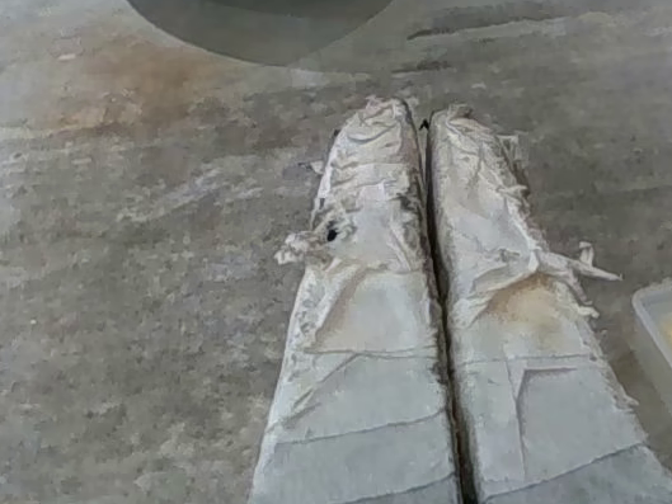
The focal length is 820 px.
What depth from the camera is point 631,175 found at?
1022 mm

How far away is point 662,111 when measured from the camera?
110.3cm

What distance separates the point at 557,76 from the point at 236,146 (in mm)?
477

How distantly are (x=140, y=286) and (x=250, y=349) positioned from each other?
171mm

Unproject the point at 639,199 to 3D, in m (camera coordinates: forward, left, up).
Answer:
(0.994, -0.371, 0.064)

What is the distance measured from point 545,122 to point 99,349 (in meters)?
0.65

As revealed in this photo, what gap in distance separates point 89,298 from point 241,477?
304 mm

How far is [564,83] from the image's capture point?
1.17 metres

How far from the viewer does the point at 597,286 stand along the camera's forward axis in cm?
90.8

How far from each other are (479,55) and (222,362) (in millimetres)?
638

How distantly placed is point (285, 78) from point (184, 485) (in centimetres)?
65.4

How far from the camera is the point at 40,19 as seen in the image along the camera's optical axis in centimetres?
141.5

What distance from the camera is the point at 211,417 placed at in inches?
33.19

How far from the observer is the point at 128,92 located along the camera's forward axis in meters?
1.24

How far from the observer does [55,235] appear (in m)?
1.04

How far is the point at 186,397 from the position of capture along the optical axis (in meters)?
0.86

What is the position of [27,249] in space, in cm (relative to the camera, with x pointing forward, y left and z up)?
(102.8, 38.5, 0.4)

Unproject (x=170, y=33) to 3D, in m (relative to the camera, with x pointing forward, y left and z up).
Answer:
(1.345, 0.276, 0.365)
